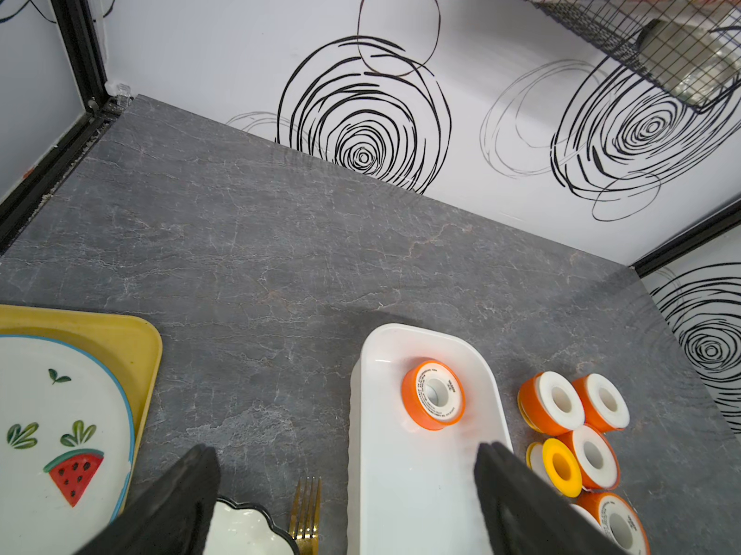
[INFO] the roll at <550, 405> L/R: Right.
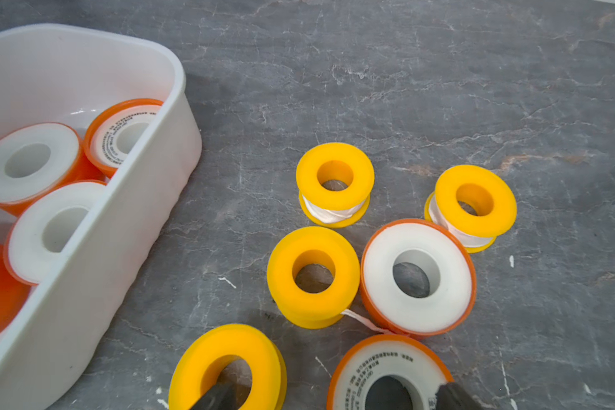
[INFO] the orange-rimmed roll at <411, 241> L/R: Right.
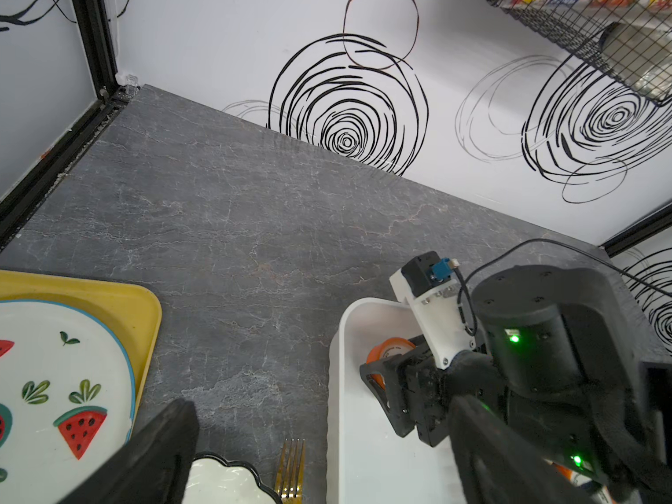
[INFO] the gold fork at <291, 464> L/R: Left.
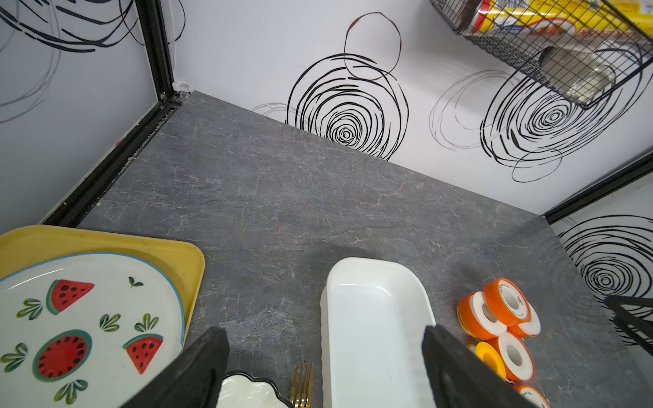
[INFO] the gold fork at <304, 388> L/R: Left.
